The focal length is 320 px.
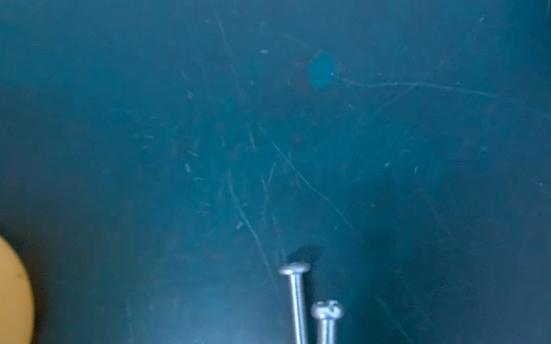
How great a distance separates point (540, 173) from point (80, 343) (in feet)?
0.63

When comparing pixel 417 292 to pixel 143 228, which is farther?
pixel 143 228

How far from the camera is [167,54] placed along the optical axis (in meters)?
0.16

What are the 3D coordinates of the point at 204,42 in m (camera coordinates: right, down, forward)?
(-0.030, -0.052, 0.153)

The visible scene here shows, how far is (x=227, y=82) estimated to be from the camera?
0.481 ft

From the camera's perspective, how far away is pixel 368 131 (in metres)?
0.13

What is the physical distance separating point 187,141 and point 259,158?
0.105 ft

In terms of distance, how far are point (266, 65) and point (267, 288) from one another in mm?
86

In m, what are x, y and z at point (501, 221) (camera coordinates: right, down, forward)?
(0.085, 0.017, 0.111)

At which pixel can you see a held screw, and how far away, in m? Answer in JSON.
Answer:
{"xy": [327, 328], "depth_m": 0.110}

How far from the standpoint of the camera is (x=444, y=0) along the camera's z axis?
0.441 feet

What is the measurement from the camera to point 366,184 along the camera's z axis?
0.12 metres

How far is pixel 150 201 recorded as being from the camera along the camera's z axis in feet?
0.47

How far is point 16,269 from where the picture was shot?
0.458 ft

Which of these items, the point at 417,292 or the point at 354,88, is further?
the point at 354,88

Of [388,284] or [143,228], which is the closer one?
[388,284]

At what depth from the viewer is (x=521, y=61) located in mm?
122

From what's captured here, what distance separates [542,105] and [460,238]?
5.8 cm
